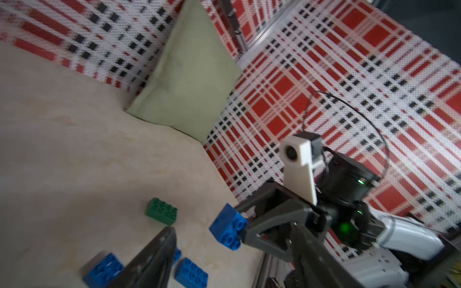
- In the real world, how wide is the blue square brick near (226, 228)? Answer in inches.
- About 1.1 in.
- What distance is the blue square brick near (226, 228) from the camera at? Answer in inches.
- I'd estimate 6.1 in.
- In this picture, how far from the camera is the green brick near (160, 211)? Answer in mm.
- Its depth is about 339 mm.
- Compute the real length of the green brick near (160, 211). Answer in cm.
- It's 6.5 cm long.
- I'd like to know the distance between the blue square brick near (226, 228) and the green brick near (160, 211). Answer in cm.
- 24.0 cm
